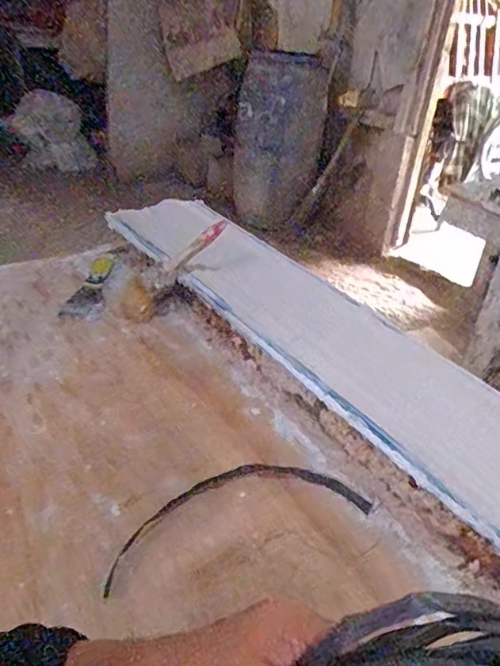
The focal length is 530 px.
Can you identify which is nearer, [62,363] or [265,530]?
[265,530]

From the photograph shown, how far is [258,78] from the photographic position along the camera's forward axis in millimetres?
2664

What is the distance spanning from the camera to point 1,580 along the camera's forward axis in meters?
0.44

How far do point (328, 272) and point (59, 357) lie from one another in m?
2.15

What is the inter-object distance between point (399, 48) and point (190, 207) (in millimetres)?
1926

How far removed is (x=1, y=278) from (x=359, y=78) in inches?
91.03

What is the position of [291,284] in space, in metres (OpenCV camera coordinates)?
(0.062, -0.072, 0.791)

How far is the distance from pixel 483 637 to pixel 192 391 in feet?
1.57

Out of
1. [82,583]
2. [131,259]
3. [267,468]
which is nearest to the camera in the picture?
[82,583]

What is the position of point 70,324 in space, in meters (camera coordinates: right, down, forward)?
(-0.256, -0.012, 0.763)

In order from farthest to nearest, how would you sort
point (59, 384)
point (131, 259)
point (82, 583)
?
point (131, 259) → point (59, 384) → point (82, 583)

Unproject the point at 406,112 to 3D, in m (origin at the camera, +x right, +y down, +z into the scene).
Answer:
(0.739, -1.035, 2.521)

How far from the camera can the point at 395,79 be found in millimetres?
2507

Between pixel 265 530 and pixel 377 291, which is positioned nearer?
pixel 265 530

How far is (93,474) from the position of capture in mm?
541

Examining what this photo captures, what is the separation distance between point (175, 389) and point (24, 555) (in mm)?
262

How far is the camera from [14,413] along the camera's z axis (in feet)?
1.99

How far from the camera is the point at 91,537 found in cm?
48.0

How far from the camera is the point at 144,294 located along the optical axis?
80.3 centimetres

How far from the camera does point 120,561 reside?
18.28 inches

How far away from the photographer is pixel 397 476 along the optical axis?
556 mm

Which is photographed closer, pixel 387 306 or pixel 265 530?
pixel 265 530

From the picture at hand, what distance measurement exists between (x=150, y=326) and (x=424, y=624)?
612mm
